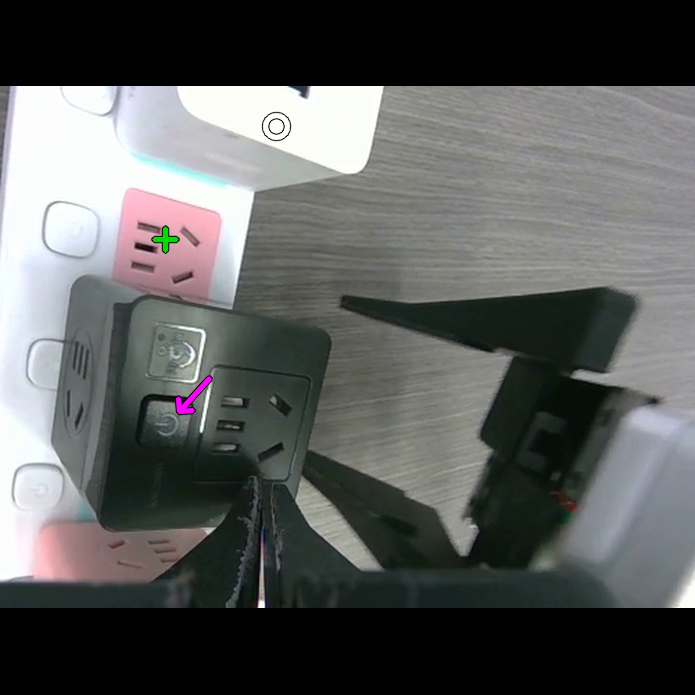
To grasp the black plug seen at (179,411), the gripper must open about 76mm.
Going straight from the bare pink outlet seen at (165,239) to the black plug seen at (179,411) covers 73mm.
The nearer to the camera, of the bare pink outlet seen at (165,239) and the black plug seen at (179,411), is the black plug.
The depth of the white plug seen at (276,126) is 129mm.
